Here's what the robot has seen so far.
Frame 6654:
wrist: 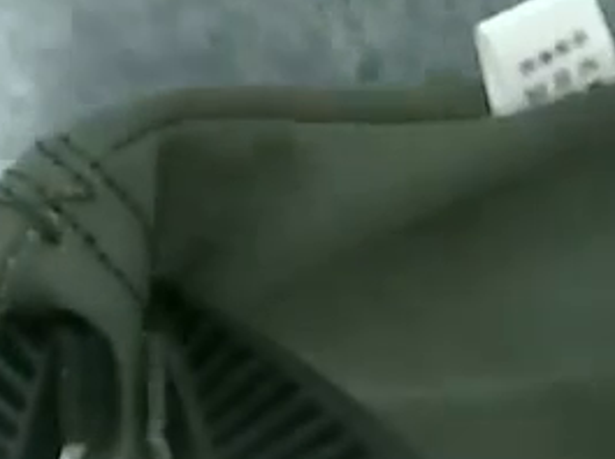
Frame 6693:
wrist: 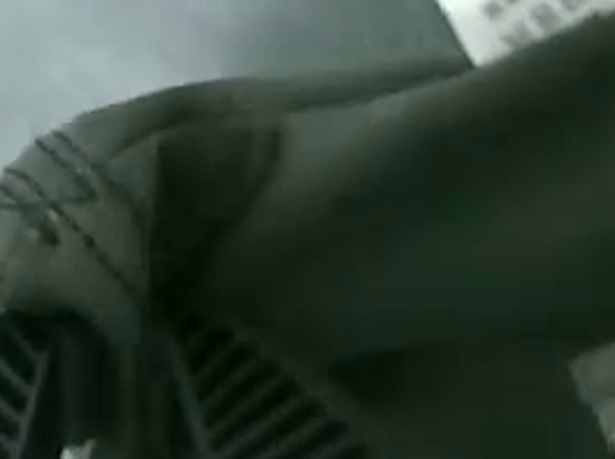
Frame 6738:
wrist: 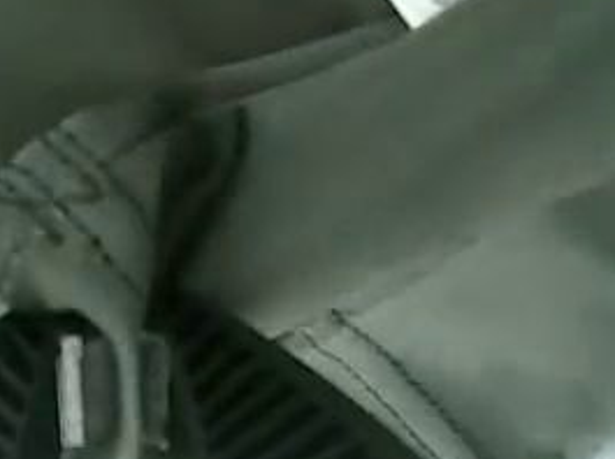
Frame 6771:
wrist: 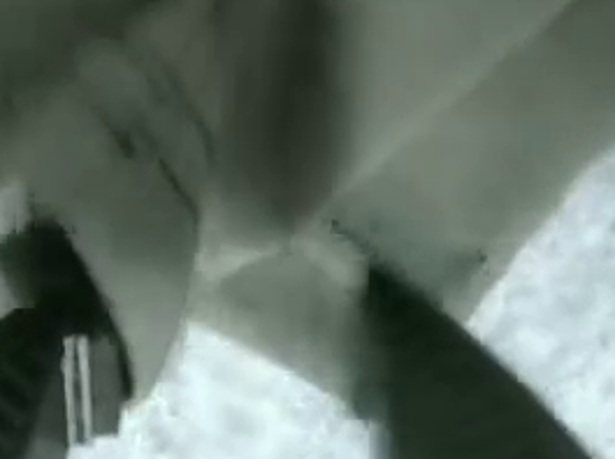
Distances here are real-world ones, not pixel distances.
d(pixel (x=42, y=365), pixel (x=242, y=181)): 3.4 cm.
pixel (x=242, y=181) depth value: 13.0 cm.
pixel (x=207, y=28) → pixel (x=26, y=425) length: 4.9 cm.
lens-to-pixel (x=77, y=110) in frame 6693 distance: 22.4 cm.
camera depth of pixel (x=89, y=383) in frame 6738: 12.0 cm.
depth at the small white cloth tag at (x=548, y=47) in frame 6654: 14.1 cm.
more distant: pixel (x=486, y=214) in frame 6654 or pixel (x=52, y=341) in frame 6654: Pixel (x=486, y=214) in frame 6654.
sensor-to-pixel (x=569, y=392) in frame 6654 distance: 14.5 cm.
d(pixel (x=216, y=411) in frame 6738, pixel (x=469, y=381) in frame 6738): 8.4 cm.
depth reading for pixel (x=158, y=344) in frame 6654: 12.3 cm.
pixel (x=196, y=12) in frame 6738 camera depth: 14.8 cm.
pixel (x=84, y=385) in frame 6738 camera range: 12.0 cm.
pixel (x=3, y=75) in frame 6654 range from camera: 14.1 cm.
